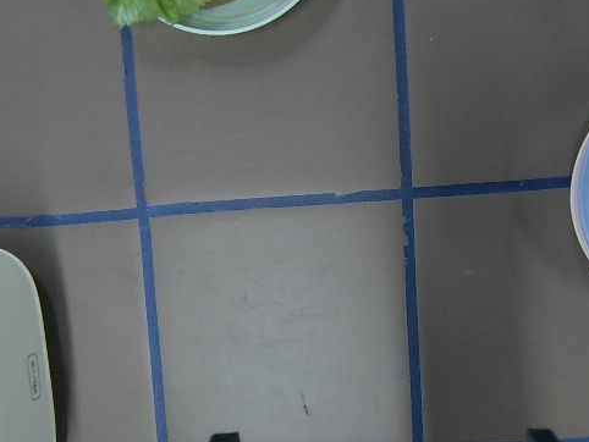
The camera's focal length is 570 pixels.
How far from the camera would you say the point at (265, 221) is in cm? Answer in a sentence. The point at (265, 221) sits 51.6 centimetres from the camera.
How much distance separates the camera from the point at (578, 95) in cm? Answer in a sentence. The distance from the camera to the point at (578, 95) is 47.9 centimetres.
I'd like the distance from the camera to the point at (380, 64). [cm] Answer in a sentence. The point at (380, 64) appears at a camera distance of 49.8 centimetres.
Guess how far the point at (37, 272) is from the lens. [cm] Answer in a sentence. The distance between the camera and the point at (37, 272) comes out to 54.5 centimetres.
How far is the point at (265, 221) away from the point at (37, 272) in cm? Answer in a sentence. The 3D distance between the point at (265, 221) and the point at (37, 272) comes to 22.1 centimetres.
